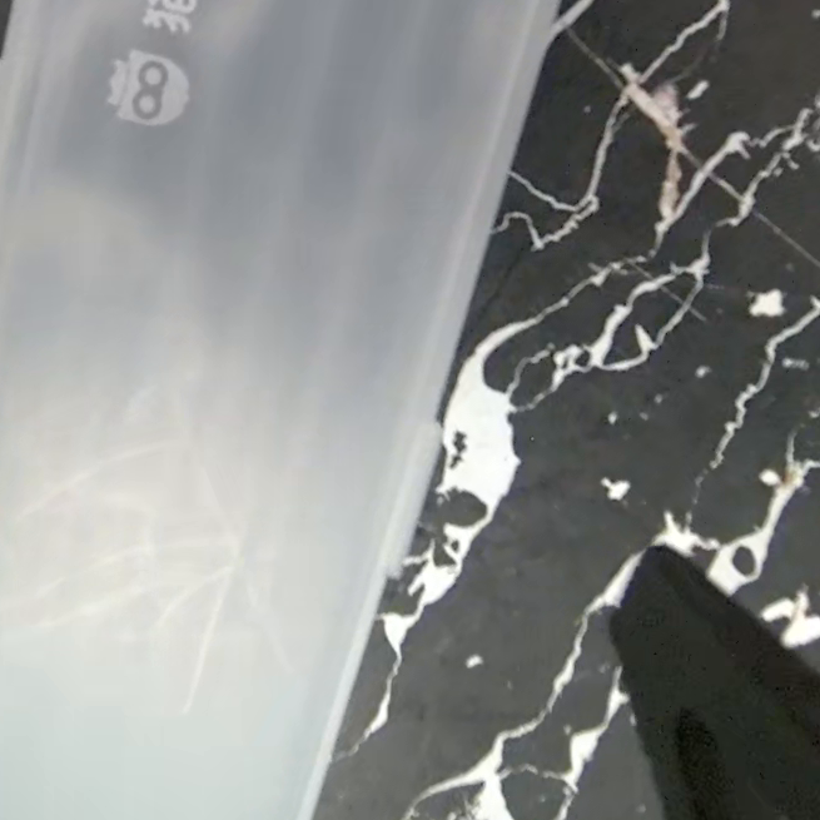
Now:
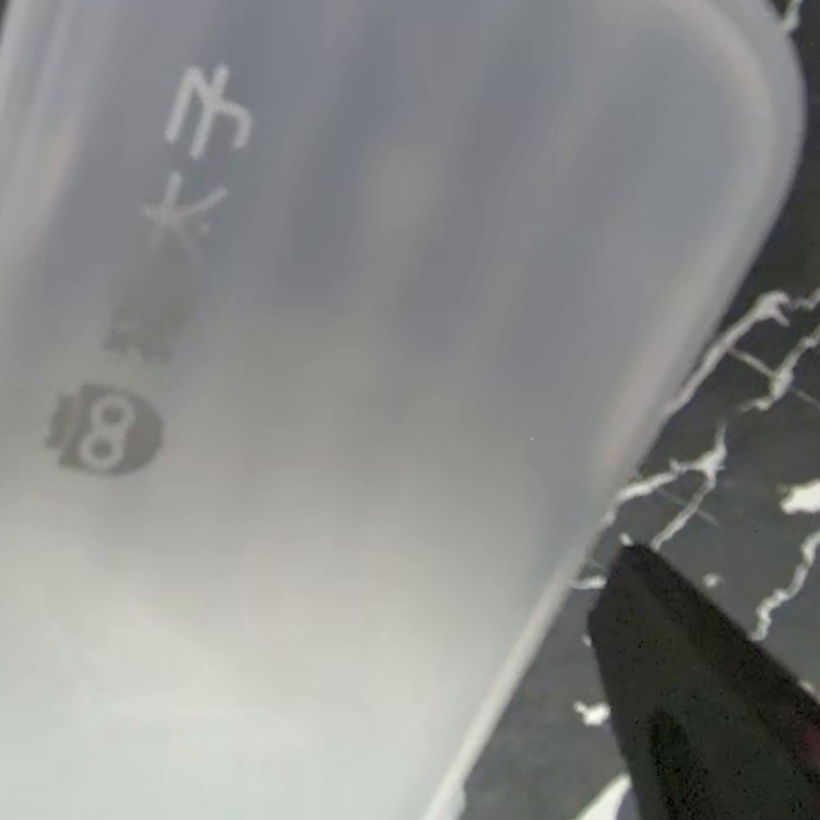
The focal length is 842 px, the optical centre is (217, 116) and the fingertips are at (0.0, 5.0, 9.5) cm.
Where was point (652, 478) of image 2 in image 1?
[658, 277]
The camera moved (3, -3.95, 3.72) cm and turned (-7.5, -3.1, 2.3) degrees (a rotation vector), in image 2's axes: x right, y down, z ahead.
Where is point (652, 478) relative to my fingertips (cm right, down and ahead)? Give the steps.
Match in image 1: (658, 277)
Lens distortion: small
With the camera's turn undone = (658, 277) rotated by (7.5, 3.1, -2.3) degrees = (715, 149)
Disparity in y = 149 - 478 = -329 px
Pixels from centre = 149 - 116 = 33 px
Depth = (focal length · move down - pixels from centre · move ahead) / disparity = (842 · (-3.95) - 33 · 3.72) / (-329) = (-3325.9 - 122.76) / (-329) = -3448.66 / (-329) = 10.5 cm
Right of the camera ≈ 5.5 cm
Down from the camera ≈ 4.2 cm
Offset = (right, down, depth) - fingertips = (5.5, 4.2, 10.5) - (0.0, 5.0, 9.5) = (5.5, -0.8, 1.0) cm
Would closing now pinch that exact spot? no
